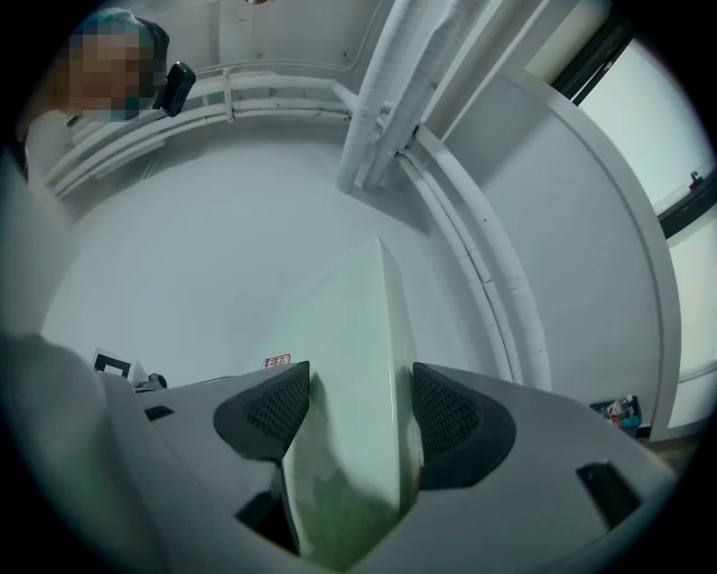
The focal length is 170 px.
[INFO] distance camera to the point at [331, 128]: 128.5 cm.
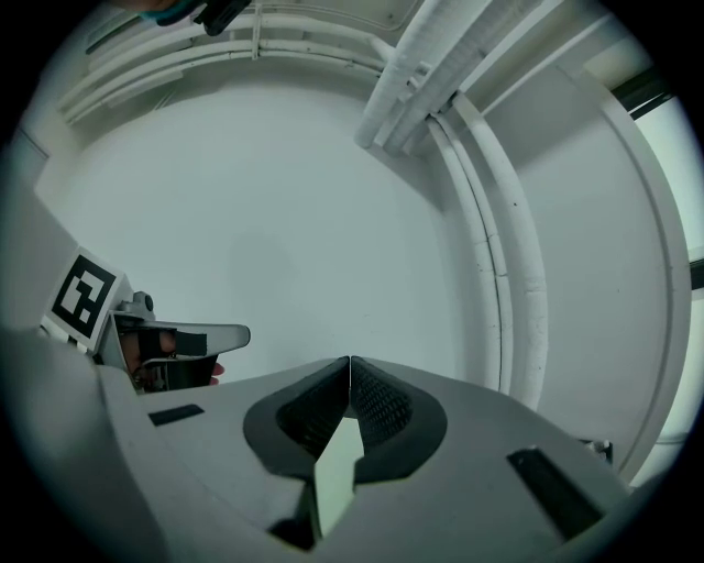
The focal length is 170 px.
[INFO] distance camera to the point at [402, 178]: 87.6 cm.
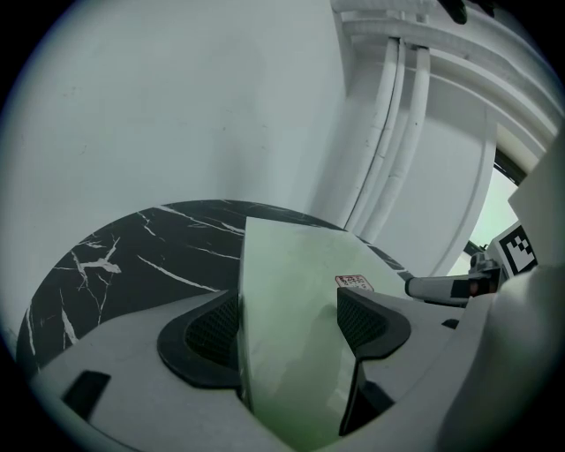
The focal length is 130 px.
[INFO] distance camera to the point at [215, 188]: 39.5 cm.
